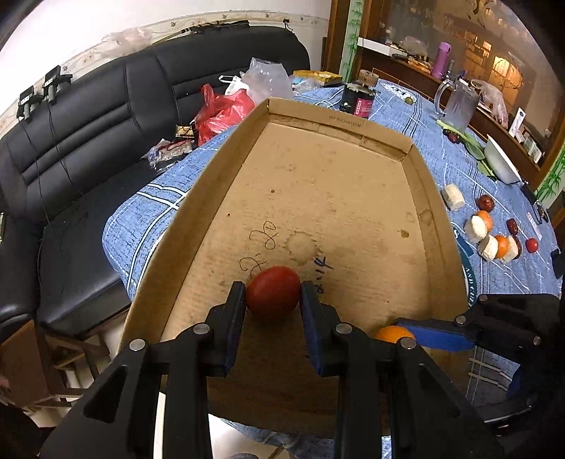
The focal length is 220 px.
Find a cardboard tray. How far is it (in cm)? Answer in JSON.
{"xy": [304, 185], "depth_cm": 19.7}
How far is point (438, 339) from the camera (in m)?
0.09
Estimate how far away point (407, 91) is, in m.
0.49
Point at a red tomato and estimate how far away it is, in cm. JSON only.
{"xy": [273, 292], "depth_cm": 10.7}
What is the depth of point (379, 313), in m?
0.13
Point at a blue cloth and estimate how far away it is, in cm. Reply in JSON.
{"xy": [134, 230], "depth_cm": 16.0}
